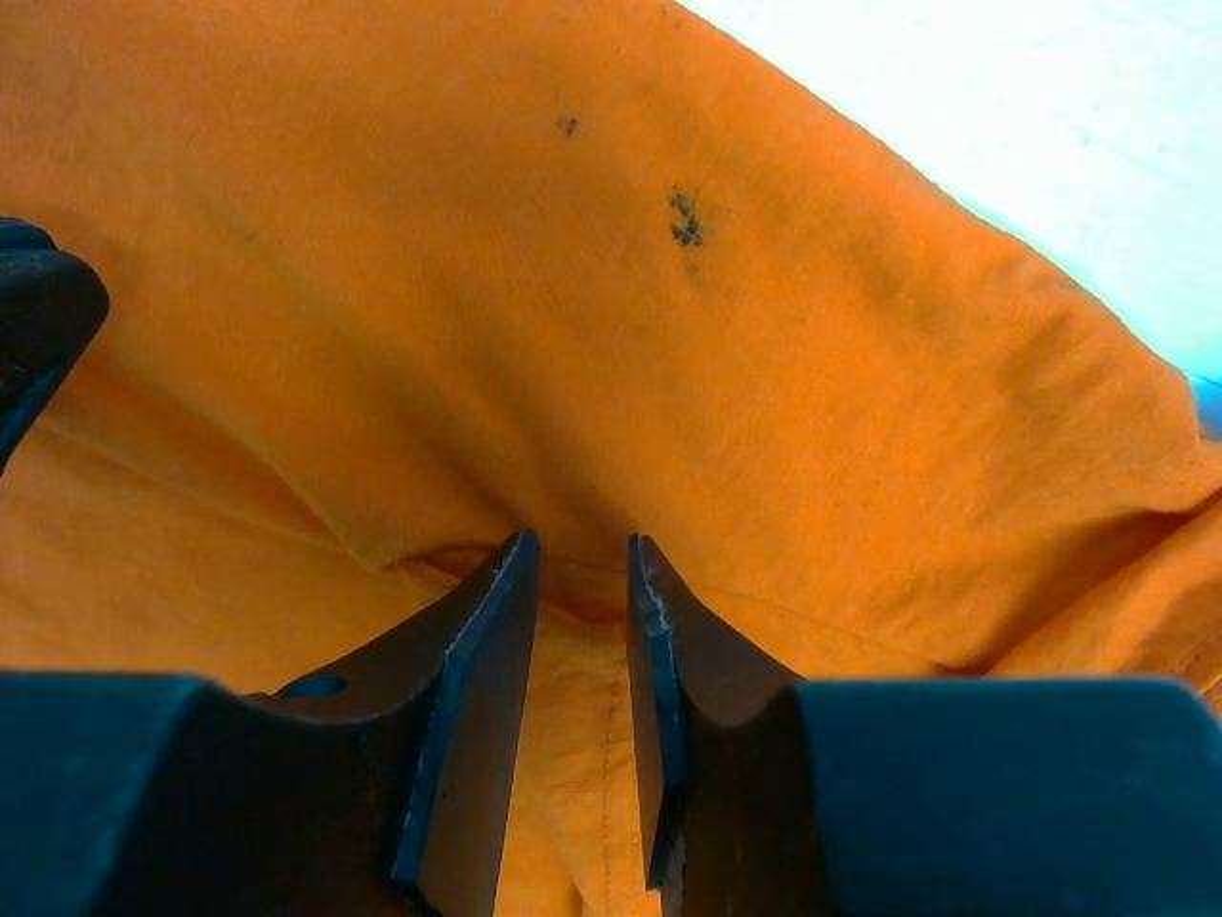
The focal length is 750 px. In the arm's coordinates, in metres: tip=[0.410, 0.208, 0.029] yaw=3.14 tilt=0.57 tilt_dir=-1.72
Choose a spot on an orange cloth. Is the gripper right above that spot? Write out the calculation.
Orange cloth: at (464, 272)
Spot straight below the gripper: (579, 545)
Offset right in the image: about -0.020 m
Offset up in the image: about 0.054 m
Image right, in the arm's axes = (cos(yaw), sin(yaw)) = (cos(3.14), sin(3.14)) = (-1.000, 0.002)
Image up, in the arm's axes = (-sin(yaw), cos(yaw)) = (-0.002, -1.000)
Move = offset right * image right + offset up * image up = -0.020 * (-1.000, 0.002) + 0.054 * (-0.002, -1.000) = (0.020, -0.054) m
Target = tip + move = (0.410, 0.208) + (0.020, -0.054) = (0.430, 0.154) m
Distance to move = sqrt(0.020^2 + (-0.054)^2) = 0.058 m
Lined up (within 0.02 m)? 0.058 >= 0.02, so no
